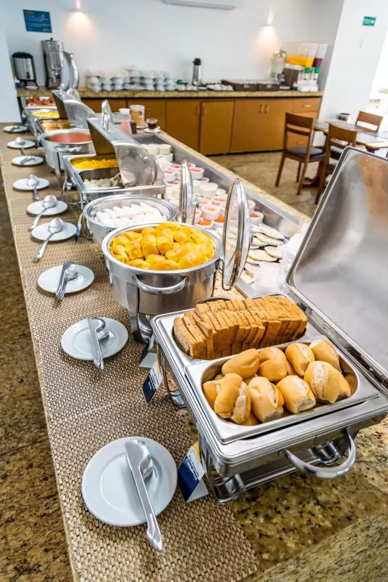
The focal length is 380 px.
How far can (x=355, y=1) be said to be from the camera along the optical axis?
5121mm

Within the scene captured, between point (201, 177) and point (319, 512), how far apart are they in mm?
1757

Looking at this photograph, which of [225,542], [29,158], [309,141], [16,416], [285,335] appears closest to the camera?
[225,542]

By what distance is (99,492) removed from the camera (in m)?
0.63

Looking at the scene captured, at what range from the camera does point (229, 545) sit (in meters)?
0.58

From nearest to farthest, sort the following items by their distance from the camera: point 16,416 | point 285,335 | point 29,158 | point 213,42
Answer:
1. point 285,335
2. point 16,416
3. point 29,158
4. point 213,42

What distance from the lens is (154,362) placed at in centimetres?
89

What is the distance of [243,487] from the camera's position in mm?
628

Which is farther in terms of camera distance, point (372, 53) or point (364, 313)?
point (372, 53)

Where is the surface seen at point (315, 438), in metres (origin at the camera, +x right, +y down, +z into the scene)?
(0.18, 0.22, 0.55)

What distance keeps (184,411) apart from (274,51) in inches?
242

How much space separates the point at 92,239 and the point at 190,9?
15.6 feet

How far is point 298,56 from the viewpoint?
17.8 feet

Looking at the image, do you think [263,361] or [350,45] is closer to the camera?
[263,361]

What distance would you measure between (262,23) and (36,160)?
4.59m

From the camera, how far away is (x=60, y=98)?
7.40 ft

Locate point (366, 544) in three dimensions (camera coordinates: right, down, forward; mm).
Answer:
(308, 451, 670)

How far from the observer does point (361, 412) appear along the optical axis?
1.93 feet

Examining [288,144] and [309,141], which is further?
[288,144]

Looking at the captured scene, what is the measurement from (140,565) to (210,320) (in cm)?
39

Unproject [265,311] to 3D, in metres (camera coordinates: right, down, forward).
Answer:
(0.14, 0.04, 0.73)

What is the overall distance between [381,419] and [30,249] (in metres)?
1.28

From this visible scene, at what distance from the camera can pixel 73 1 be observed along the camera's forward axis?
13.8ft
